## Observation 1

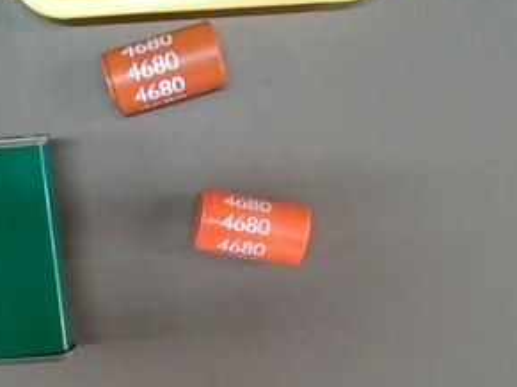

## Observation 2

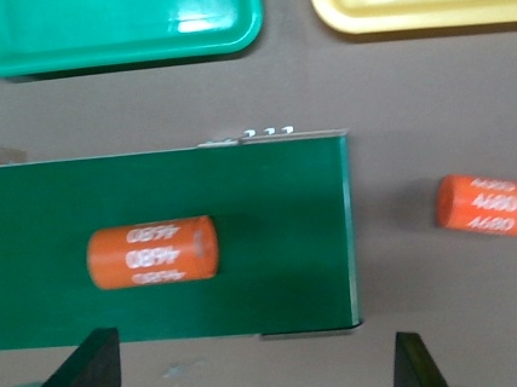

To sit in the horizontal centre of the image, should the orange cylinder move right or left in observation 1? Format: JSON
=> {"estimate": "right"}
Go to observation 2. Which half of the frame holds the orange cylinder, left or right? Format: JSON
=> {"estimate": "left"}
